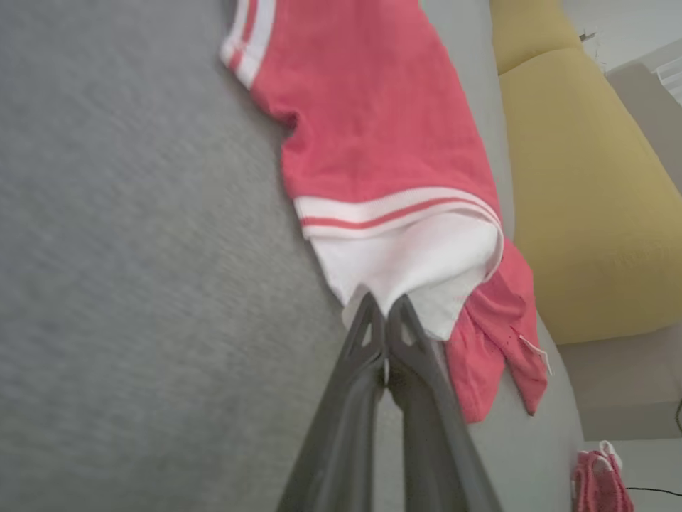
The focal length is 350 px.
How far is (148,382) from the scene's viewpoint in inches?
3.73

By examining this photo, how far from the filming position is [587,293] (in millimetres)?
661

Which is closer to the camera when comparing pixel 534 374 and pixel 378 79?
pixel 378 79

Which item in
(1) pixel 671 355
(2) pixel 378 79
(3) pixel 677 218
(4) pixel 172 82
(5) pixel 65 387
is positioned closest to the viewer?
(5) pixel 65 387

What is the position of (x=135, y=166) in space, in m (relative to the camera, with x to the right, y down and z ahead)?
(-0.059, -0.026, 0.108)

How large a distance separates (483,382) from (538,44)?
5.571 feet

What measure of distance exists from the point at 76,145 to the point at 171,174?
0.079 feet

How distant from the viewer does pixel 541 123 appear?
39.38 inches

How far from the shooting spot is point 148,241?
10.4 cm

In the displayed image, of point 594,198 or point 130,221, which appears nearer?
point 130,221

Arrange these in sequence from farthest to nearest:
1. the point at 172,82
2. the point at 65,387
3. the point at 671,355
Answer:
the point at 671,355
the point at 172,82
the point at 65,387

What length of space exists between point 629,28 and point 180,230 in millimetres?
2438

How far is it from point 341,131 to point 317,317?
0.279 ft

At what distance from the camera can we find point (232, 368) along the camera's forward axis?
0.112m

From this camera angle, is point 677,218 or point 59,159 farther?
point 677,218

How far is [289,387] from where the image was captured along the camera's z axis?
12.4cm

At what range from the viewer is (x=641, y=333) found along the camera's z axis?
0.714 m

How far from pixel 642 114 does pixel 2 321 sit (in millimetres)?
1732

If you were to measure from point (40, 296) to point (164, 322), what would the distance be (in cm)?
2.7

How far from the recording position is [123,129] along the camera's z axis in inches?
4.27

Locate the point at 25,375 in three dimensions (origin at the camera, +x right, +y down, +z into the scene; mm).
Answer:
(-68, 26, 79)

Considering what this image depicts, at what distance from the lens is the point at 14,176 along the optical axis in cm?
8.7

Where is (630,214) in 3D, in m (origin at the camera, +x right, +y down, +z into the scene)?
(0.576, -0.085, 0.622)
